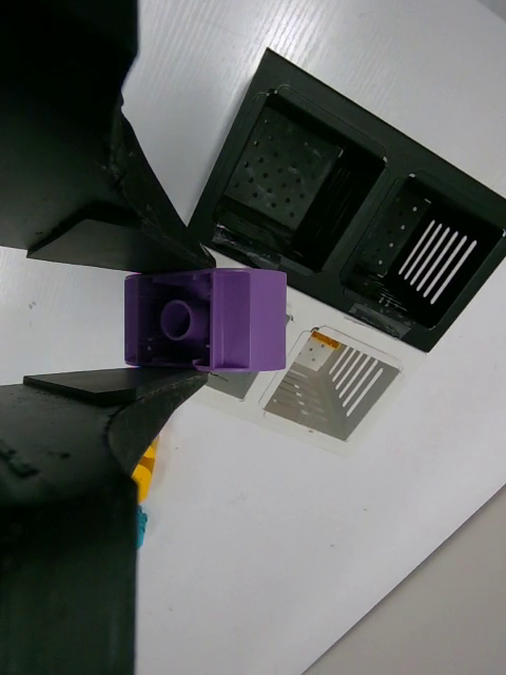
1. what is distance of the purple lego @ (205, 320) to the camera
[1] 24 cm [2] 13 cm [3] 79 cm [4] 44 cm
2
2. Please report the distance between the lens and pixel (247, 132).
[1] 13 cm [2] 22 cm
2
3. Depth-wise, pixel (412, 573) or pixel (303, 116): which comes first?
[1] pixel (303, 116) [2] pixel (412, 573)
1
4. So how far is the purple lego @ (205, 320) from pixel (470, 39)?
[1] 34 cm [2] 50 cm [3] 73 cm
1
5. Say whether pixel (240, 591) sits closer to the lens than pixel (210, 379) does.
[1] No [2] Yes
1
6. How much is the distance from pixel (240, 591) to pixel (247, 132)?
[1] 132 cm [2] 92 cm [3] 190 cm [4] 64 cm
4
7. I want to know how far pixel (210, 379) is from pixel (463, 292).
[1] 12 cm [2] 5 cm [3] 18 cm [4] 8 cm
3
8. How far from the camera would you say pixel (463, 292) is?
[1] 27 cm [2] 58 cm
1
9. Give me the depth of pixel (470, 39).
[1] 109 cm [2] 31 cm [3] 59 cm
2
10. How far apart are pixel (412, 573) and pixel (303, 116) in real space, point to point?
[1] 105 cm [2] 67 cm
2
